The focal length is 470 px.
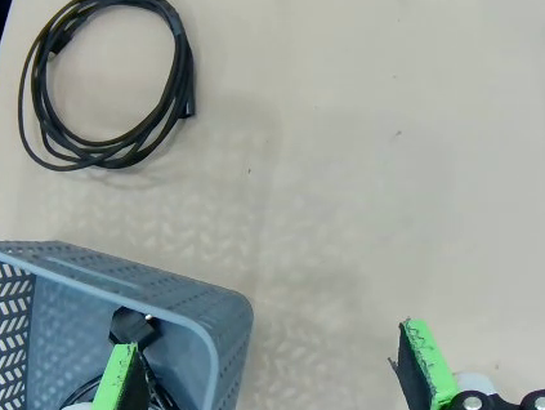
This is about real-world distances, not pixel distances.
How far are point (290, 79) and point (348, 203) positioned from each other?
0.344ft

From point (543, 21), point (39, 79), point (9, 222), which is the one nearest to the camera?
point (543, 21)

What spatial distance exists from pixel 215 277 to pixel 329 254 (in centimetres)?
9.1

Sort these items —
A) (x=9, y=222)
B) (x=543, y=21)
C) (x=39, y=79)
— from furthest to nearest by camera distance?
(x=9, y=222) → (x=39, y=79) → (x=543, y=21)

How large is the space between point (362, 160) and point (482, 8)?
0.161 metres

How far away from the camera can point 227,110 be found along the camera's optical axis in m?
0.359

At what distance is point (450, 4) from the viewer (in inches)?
12.96

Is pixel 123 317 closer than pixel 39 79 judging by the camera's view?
Yes

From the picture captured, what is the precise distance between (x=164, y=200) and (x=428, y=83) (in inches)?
8.93

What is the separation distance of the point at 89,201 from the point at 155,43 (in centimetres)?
14.7

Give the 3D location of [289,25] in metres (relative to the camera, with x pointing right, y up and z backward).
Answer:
(0.013, 0.142, -0.351)

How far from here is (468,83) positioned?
328 millimetres

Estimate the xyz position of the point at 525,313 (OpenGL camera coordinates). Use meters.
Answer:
(0.197, -0.086, -0.321)

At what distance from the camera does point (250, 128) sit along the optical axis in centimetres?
35.6

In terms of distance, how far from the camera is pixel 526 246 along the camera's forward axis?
321mm

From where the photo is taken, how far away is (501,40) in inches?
12.70

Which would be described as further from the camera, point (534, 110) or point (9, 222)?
point (9, 222)

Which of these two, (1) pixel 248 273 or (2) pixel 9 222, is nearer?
(1) pixel 248 273

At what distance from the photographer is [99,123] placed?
379 mm

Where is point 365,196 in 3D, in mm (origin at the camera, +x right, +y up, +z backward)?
(69, 6, -342)

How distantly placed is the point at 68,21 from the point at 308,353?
35.3 centimetres

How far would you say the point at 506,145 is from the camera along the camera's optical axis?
1.061ft

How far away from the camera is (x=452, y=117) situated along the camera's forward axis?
33.0cm
